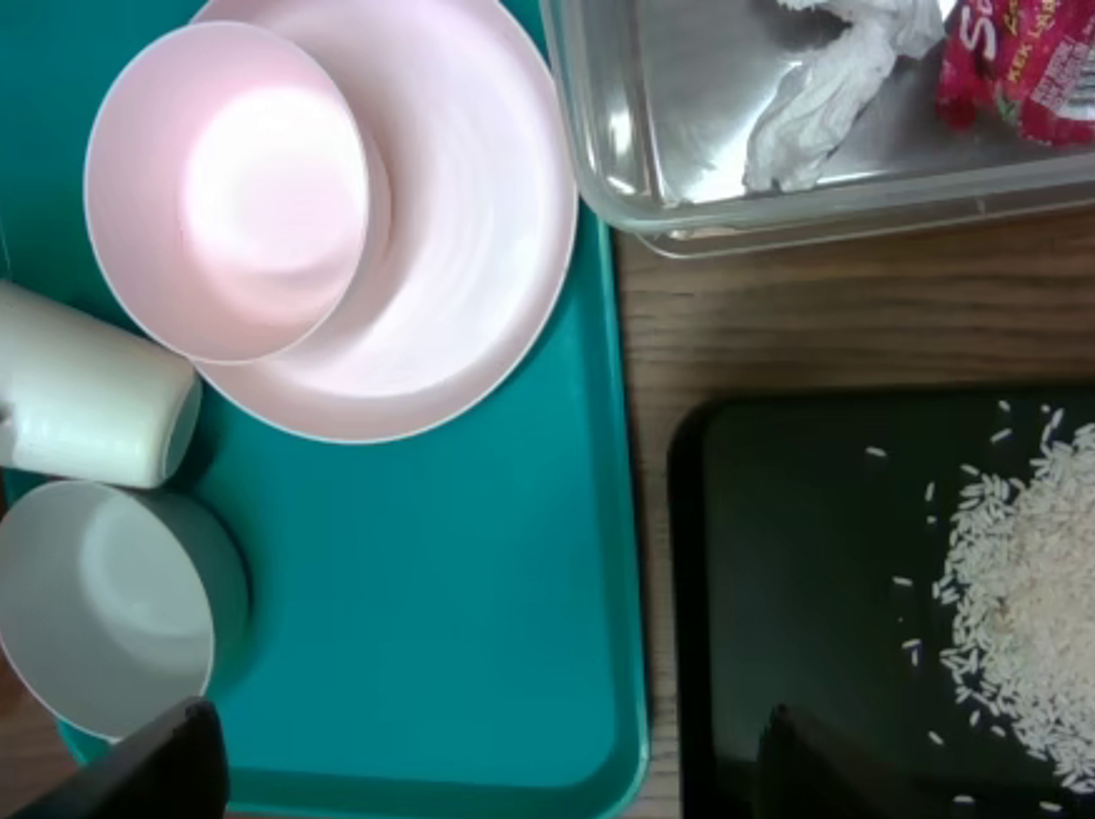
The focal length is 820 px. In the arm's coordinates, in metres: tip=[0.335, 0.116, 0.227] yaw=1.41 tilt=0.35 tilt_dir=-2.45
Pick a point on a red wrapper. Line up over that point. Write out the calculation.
Red wrapper: at (1048, 58)
Going straight down, the gripper lands at: (650, 421)
Error right in the picture ~ 0.111 m
Error up in the picture ~ 0.117 m
Picture right, in the arm's axes = (cos(yaw), sin(yaw)) = (cos(1.41), sin(1.41)) = (0.160, 0.987)
Picture up, in the arm's axes = (-sin(yaw), cos(yaw)) = (-0.987, 0.160)
Move = error right * picture right + error up * picture up = 0.111 * (0.160, 0.987) + 0.117 * (-0.987, 0.160) = (-0.098, 0.128) m
New position = tip + move = (0.335, 0.116) + (-0.098, 0.128) = (0.237, 0.244) m
Length of the move = sqrt((-0.098)**2 + 0.128**2) = 0.161 m
Lined up before moving (within 0.02 m)? 0.161 >= 0.02, so no
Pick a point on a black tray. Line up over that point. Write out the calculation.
Black tray: at (803, 512)
Going straight down, the gripper lands at: (650, 421)
Error right in the picture ~ 0.059 m
Error up in the picture ~ -0.031 m
Picture right, in the arm's axes = (cos(yaw), sin(yaw)) = (cos(1.41), sin(1.41)) = (0.160, 0.987)
Picture up, in the arm's axes = (-sin(yaw), cos(yaw)) = (-0.987, 0.160)
Move = error right * picture right + error up * picture up = 0.059 * (0.160, 0.987) + (-0.031) * (-0.987, 0.160) = (0.040, 0.053) m
New position = tip + move = (0.335, 0.116) + (0.040, 0.053) = (0.375, 0.169) m
Length of the move = sqrt(0.040**2 + 0.053**2) = 0.066 m
Lined up before moving (within 0.02 m)? 0.066 >= 0.02, so no
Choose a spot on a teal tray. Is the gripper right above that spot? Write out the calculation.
Teal tray: at (429, 702)
Going straight down, the gripper lands at: (650, 421)
Error right in the picture ~ -0.092 m
Error up in the picture ~ -0.133 m
Picture right, in the arm's axes = (cos(yaw), sin(yaw)) = (cos(1.41), sin(1.41)) = (0.160, 0.987)
Picture up, in the arm's axes = (-sin(yaw), cos(yaw)) = (-0.987, 0.160)
Move = error right * picture right + error up * picture up = -0.092 * (0.160, 0.987) + (-0.133) * (-0.987, 0.160) = (0.117, -0.112) m
New position = tip + move = (0.335, 0.116) + (0.117, -0.112) = (0.452, 0.004) m
Length of the move = sqrt(0.117**2 + (-0.112)**2) = 0.162 m
Lined up (within 0.02 m)? 0.162 >= 0.02, so no
